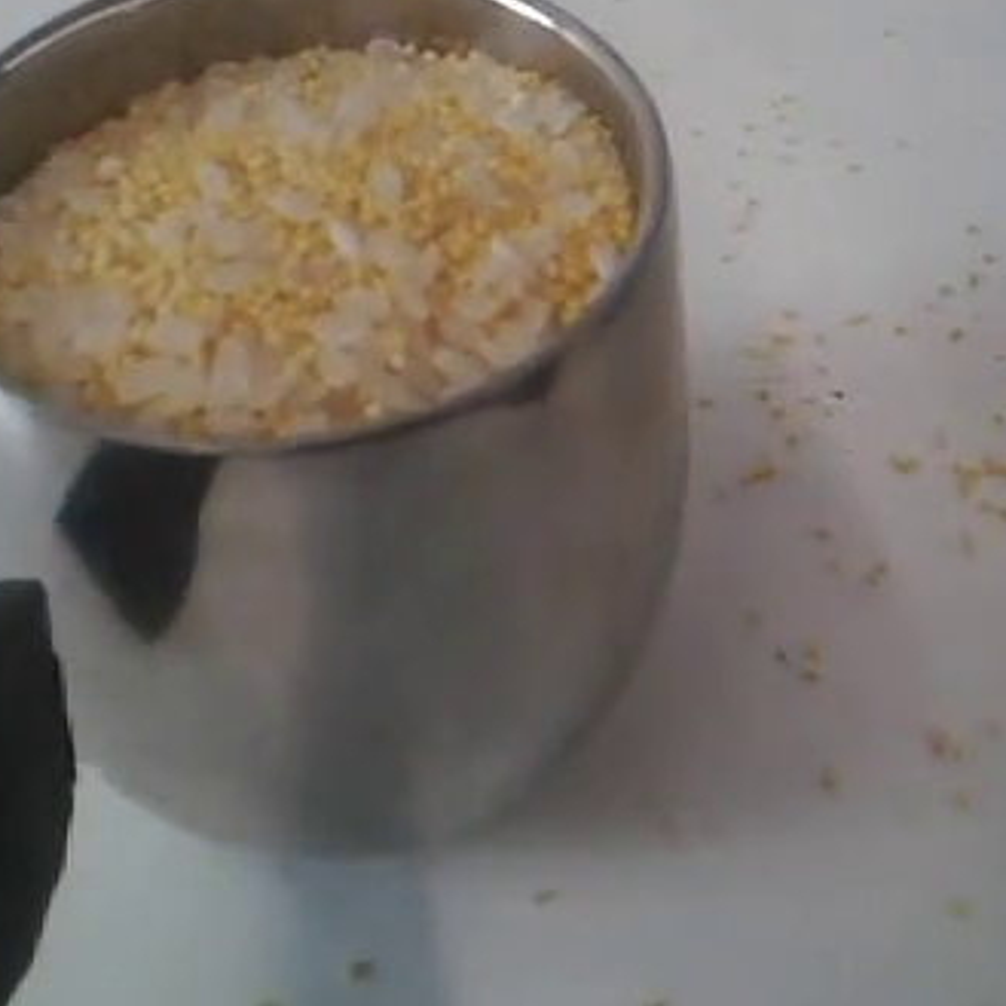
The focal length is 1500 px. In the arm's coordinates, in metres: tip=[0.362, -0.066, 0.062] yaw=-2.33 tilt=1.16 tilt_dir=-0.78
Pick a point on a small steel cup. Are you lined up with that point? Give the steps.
Small steel cup: pixel (334, 643)
Where the gripper would land, going straight down: (571, 969)
Gap right in the image ≈ -0.022 m
Gap up in the image ≈ 0.006 m
Image right, in the arm's axes = (cos(yaw), sin(yaw)) = (cos(-2.33), sin(-2.33)) = (-0.688, -0.725)
Image up, in the arm's axes = (-sin(yaw), cos(yaw)) = (0.725, -0.688)
Move = gap right × image right + gap up × image up = -0.022 × (-0.688, -0.725) + 0.006 × (0.725, -0.688) = (0.019, 0.012) m
New position = tip + move = (0.362, -0.066) + (0.019, 0.012) = (0.381, -0.054) m
Distance to move = √(0.019² + 0.012²) = 0.022 m
Lined up (within 0.02 m)? 0.022 ≥ 0.02, so no
